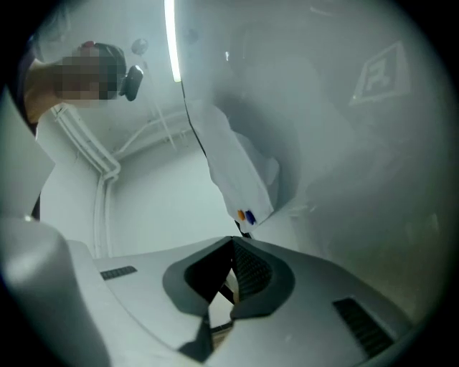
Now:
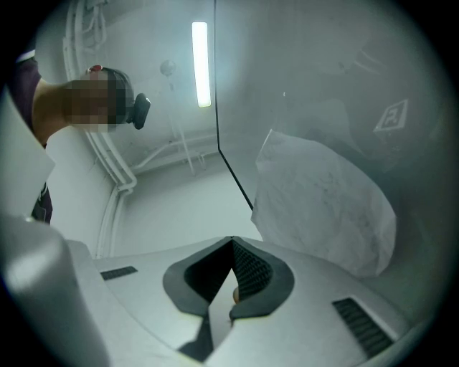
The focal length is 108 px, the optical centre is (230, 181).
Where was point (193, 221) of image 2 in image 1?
[180, 197]
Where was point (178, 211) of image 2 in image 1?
[165, 190]
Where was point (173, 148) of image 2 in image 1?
[152, 128]
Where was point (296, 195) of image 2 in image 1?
[215, 146]
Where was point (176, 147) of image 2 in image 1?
[156, 126]
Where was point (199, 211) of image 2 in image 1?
[185, 187]
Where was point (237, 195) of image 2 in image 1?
hidden
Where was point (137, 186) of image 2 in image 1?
[122, 171]
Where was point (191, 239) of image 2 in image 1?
[179, 214]
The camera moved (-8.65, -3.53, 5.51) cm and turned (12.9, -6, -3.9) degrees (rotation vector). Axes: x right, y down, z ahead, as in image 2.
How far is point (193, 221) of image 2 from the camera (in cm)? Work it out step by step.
Match in image 1: (180, 197)
Lens distortion: small
Corrected for the turn = (180, 197) rotated by (-12.9, 6, 3.9) degrees = (189, 219)
Shift in x = 189 − 193 = -4 px, too small to triangulate
Depth by eye ≈ 146.2 cm
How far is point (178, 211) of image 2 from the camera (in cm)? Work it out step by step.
Match in image 1: (165, 190)
Lens distortion: too large to triangulate
Depth by eye ≈ 155.9 cm
